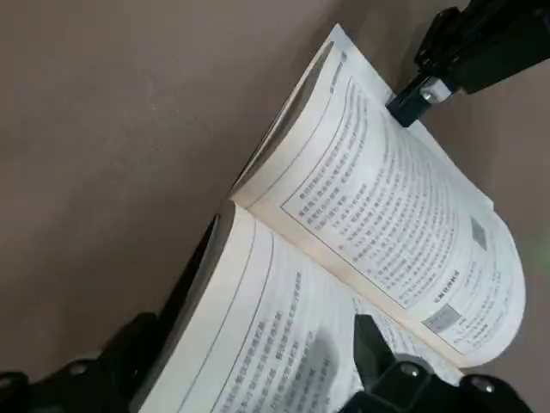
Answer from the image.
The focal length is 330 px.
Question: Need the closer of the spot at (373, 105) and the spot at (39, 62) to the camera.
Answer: spot at (39, 62)

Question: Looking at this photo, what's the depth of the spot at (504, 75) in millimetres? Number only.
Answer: 214

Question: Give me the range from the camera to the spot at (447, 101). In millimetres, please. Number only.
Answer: 324

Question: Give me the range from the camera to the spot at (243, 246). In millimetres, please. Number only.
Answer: 153

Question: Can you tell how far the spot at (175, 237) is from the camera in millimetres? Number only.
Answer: 164

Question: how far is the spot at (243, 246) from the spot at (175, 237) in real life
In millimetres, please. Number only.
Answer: 37

